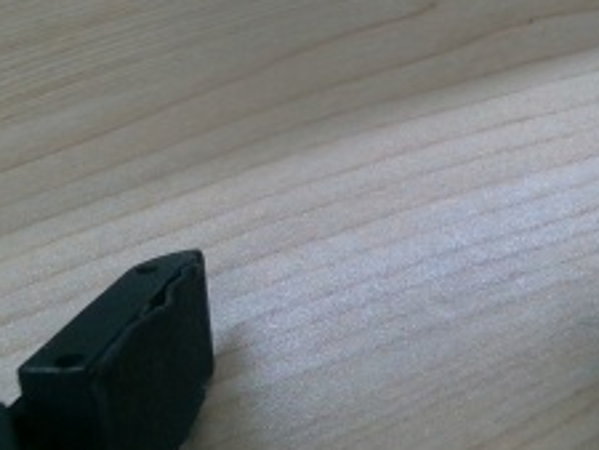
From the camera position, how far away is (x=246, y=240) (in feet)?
0.389

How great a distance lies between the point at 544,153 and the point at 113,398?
9.9cm

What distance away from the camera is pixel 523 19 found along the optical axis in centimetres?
14.4

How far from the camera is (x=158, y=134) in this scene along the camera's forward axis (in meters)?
0.136

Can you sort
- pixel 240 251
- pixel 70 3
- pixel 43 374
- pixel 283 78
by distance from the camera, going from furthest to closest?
pixel 70 3
pixel 283 78
pixel 240 251
pixel 43 374

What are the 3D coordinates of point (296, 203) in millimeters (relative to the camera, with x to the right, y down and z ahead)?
(0, -4, 122)

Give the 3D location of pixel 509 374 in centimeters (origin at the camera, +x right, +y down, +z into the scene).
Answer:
(3.8, 2.7, 9.9)

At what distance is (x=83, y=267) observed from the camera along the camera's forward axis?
120 millimetres

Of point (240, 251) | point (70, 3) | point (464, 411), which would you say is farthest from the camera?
point (70, 3)

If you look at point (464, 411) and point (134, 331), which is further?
point (464, 411)

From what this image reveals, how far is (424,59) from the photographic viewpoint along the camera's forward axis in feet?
0.458

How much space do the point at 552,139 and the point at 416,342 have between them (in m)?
0.057

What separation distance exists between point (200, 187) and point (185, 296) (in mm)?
47

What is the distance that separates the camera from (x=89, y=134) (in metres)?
0.138

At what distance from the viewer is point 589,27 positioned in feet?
0.459

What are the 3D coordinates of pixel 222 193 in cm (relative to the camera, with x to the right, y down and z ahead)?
(-1.6, -0.7, 12.6)

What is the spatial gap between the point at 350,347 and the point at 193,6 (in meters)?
0.102

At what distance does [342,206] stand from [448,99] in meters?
0.038

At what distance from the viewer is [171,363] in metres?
0.079

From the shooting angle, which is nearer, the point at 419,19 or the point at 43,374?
the point at 43,374

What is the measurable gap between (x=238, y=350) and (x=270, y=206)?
0.031m

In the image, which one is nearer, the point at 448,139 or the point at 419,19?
the point at 448,139

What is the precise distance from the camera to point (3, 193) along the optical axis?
13.2 cm
